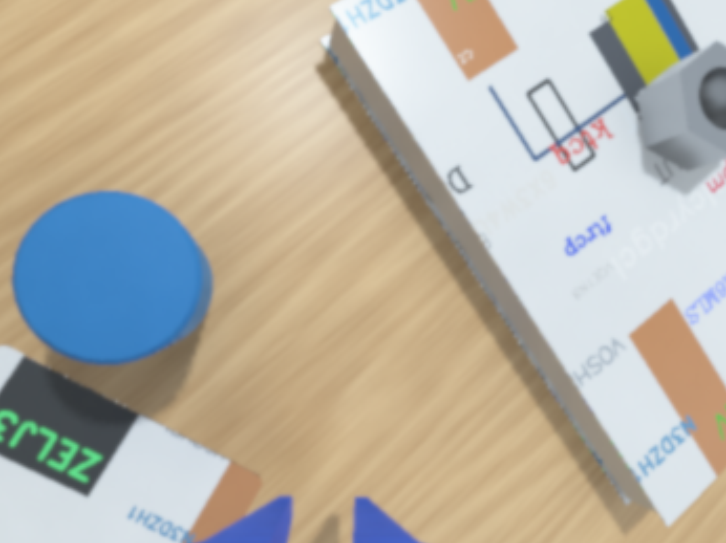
**How much distance lies between the cylinder at column 110, row 277 and the book at column 575, row 193, point to point?
A: 5.4 in
B: 9.8 in
C: 17.6 in**
A: 5.4 in

**How much distance lies between pixel column 613, row 409 and the card at column 59, row 479, point to point?
A: 3.7 in
B: 6.7 in**
B: 6.7 in

**How much distance lies between the nut at column 722, row 103 and pixel column 670, row 84, point to point?
A: 1.1 in
B: 0.5 in**
A: 1.1 in

